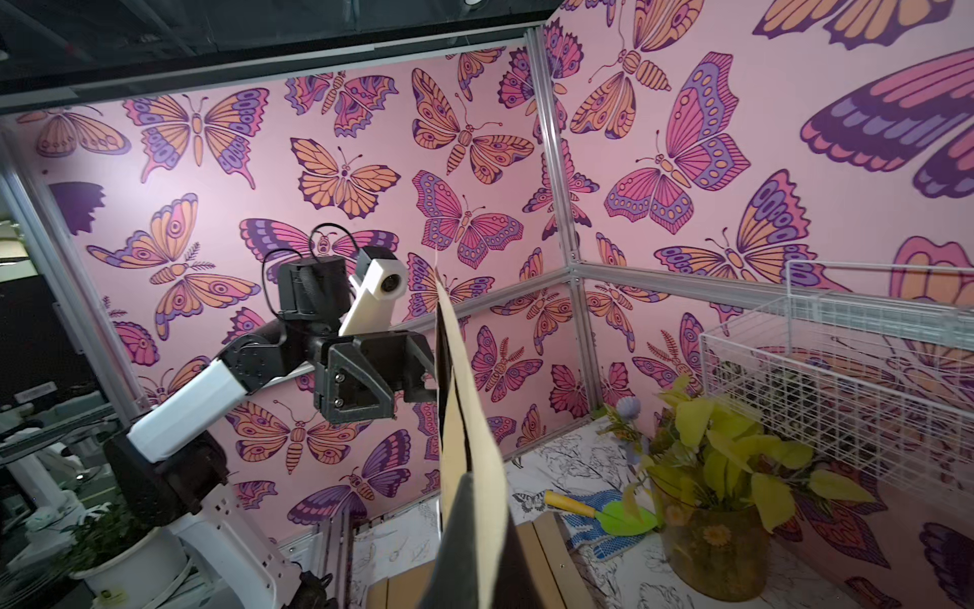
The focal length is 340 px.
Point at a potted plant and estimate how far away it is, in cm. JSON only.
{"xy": [722, 474], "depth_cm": 48.3}
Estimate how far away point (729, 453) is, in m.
0.409
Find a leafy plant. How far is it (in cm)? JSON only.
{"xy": [109, 531], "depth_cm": 70.1}
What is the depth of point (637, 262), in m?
0.723
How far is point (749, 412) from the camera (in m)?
0.459
